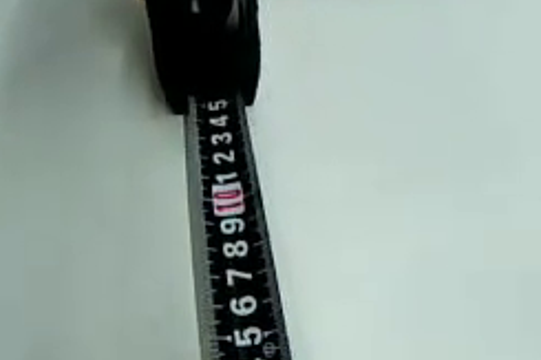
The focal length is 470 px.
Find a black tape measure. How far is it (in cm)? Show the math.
Location: (239, 301)
Edges: (198, 315), (279, 299)
Span in the image = √((279 - 198)² + (315 - 299)²) = 83 px
True span ≈ 2.4 cm
Depth = focal length × true span / span in the image = 470 × 2.4 / 83 = 13.6 cm
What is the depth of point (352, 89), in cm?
20.2
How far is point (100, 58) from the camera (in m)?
0.22
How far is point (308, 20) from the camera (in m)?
0.23
